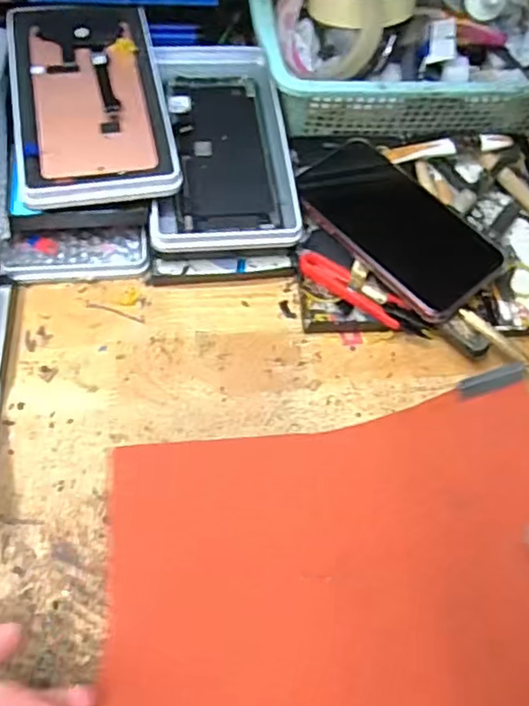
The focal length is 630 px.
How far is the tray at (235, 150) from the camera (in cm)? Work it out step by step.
Endpoints: (222, 47), (222, 252)
True span ≈ 14.8 cm
Span in the image = 252 − 47 = 205 px
Depth = focal length × true span ÷ span in the image = 630 × 14.8 ÷ 205 = 45.5 cm
